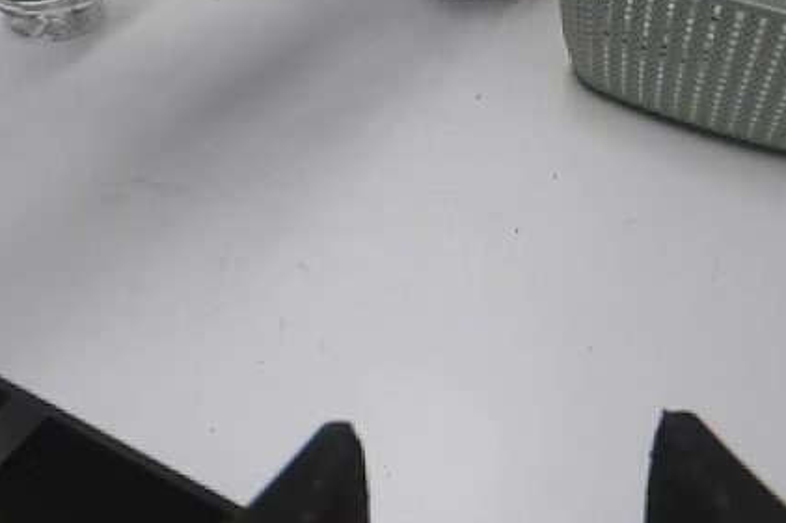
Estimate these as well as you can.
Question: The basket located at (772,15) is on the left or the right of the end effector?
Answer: right

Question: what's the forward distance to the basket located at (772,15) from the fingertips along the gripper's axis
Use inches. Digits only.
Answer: 13.1

